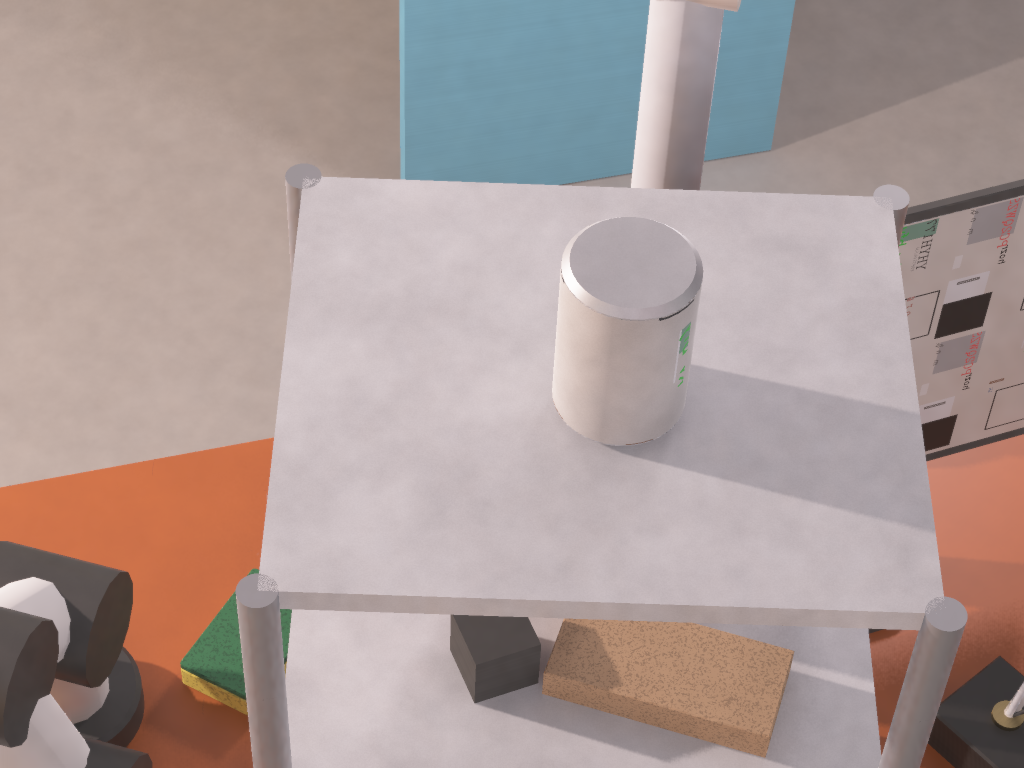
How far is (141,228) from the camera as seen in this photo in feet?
11.195

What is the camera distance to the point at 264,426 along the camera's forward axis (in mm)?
3167

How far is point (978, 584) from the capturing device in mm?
1925

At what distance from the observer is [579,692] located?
1344 millimetres

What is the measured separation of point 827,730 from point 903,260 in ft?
1.445

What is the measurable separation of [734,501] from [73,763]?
0.622 meters

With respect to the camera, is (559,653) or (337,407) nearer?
(337,407)

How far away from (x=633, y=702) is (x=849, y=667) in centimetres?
14.2

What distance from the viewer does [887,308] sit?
1309mm

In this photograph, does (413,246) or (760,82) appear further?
(760,82)

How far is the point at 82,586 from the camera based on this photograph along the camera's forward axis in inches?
65.81

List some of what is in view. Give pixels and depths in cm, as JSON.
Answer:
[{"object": "block", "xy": [495, 654], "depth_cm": 132.7}]

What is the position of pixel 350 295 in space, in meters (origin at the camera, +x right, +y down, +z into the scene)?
(-0.093, -0.051, 1.302)

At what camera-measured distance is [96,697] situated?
1761mm

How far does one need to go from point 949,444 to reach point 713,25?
0.427 metres

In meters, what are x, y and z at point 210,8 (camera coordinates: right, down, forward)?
(-0.500, -0.623, 3.750)

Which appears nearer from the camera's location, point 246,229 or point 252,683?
point 252,683

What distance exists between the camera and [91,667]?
66.06 inches
